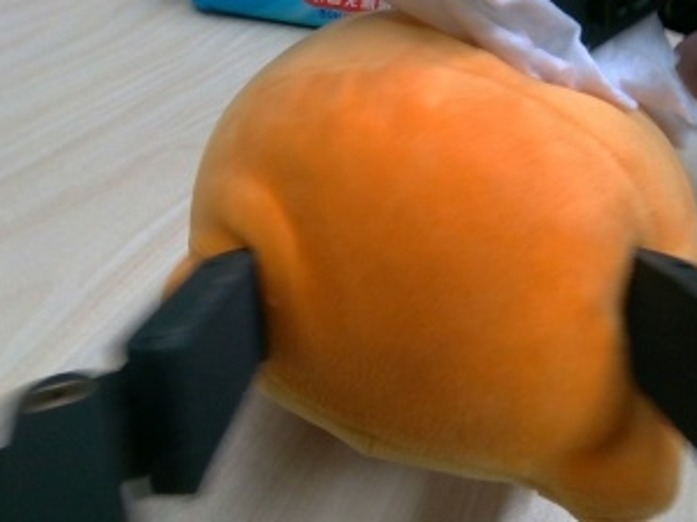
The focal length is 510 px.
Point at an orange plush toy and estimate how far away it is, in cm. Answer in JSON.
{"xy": [437, 254], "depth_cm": 7.5}
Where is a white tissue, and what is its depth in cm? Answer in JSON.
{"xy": [530, 24], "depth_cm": 9.6}
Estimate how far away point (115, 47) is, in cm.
26.3
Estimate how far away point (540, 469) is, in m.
0.081
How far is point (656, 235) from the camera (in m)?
0.086
